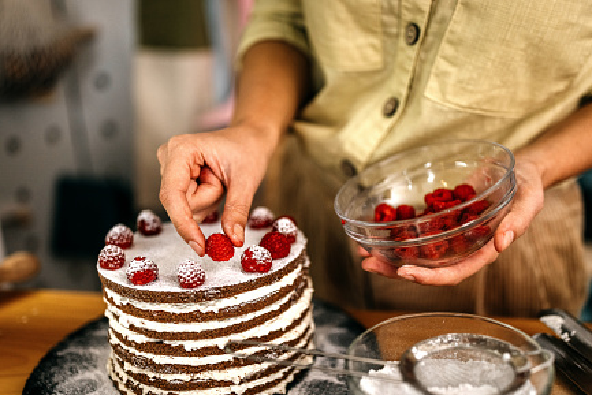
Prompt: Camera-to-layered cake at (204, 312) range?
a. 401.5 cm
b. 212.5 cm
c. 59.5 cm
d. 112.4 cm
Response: c

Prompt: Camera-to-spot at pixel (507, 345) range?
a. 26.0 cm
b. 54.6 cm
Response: b

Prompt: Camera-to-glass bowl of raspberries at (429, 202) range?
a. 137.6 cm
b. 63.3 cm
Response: b

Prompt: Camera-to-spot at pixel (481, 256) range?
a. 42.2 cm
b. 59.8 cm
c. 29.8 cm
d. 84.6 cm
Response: b

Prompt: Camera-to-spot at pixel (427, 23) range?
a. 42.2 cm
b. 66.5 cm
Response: b

